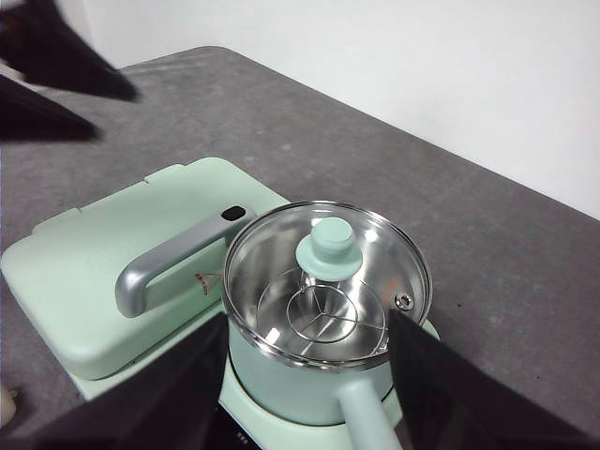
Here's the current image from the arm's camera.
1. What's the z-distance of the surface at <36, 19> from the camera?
20.5 cm
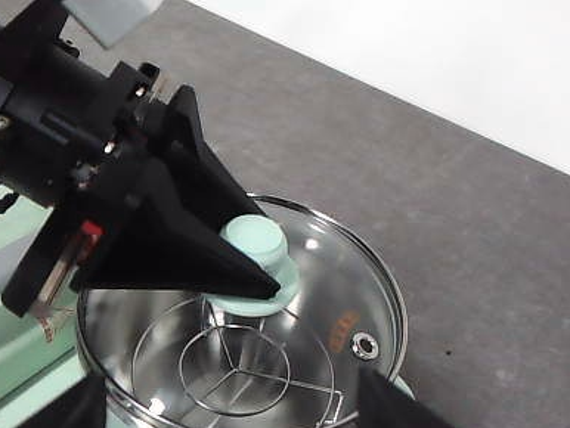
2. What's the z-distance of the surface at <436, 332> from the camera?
51.7 cm
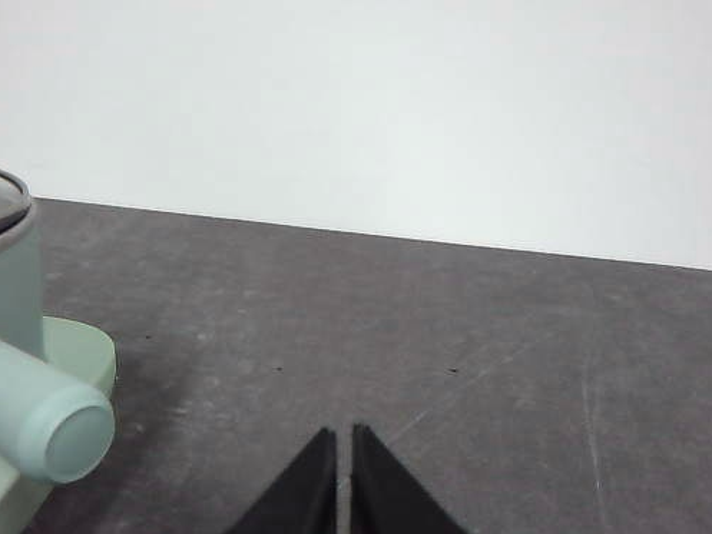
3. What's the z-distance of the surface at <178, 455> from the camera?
35.3 cm
